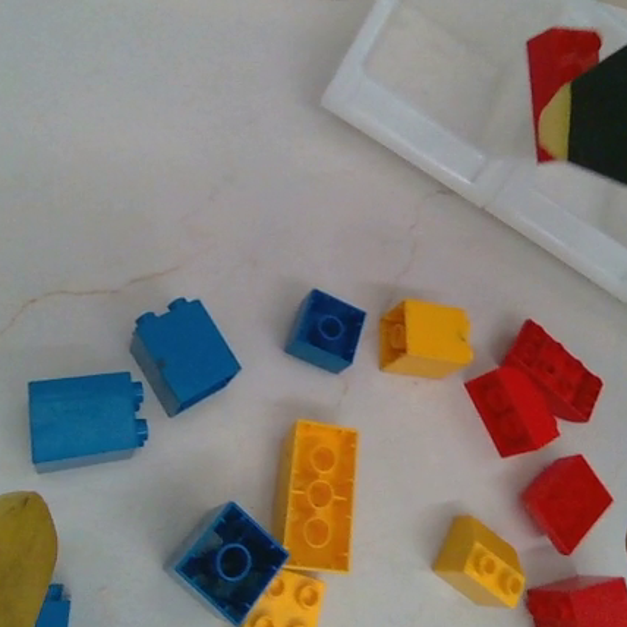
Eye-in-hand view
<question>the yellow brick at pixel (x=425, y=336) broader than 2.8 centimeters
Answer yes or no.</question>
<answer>yes</answer>
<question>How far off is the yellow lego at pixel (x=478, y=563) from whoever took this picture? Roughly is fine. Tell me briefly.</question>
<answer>Estimated at 26 centimeters.</answer>
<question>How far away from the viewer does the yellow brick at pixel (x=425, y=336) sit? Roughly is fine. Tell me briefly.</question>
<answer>Roughly 30 centimeters from the viewpoint.</answer>
